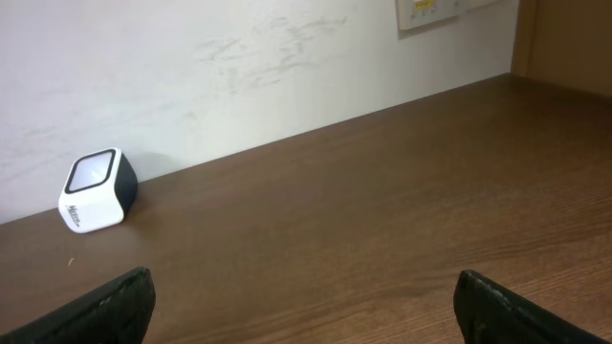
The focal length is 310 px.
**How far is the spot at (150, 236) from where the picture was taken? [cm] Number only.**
44.1

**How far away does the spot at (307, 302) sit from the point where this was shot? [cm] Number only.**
28.4

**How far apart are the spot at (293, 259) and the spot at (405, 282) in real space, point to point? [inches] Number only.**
4.7

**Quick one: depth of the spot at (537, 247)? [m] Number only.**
0.276

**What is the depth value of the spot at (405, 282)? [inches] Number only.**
10.9

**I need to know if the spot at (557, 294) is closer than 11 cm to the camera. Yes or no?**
no

